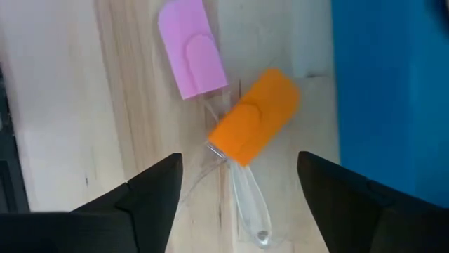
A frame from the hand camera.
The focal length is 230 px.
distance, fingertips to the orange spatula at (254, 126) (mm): 37
